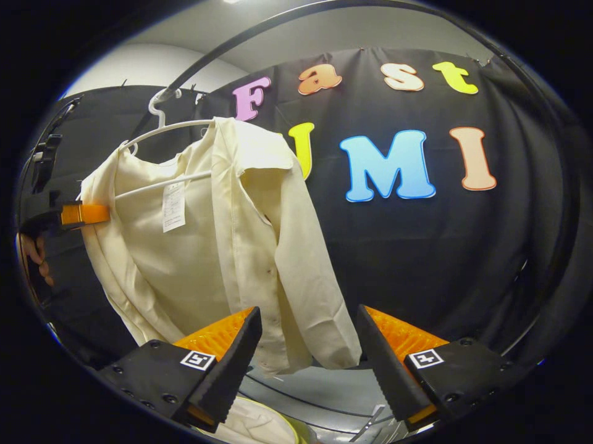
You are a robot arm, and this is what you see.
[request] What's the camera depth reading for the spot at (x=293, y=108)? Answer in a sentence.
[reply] The camera is separated from the spot at (x=293, y=108) by 793 mm.
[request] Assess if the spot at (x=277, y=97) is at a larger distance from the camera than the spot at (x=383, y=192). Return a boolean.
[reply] True
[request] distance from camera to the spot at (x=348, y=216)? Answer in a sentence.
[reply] The camera's distance to the spot at (x=348, y=216) comes out to 767 mm.
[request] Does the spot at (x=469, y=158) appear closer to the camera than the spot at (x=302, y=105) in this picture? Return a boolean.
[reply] True
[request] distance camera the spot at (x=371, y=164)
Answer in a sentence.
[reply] From the look of it, the spot at (x=371, y=164) is 699 mm from the camera.
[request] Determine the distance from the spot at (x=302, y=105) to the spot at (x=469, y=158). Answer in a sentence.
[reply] The Euclidean distance from the spot at (x=302, y=105) to the spot at (x=469, y=158) measures 775 mm.
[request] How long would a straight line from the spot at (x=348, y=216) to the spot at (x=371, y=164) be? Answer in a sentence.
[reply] The distance from the spot at (x=348, y=216) to the spot at (x=371, y=164) is 254 mm.
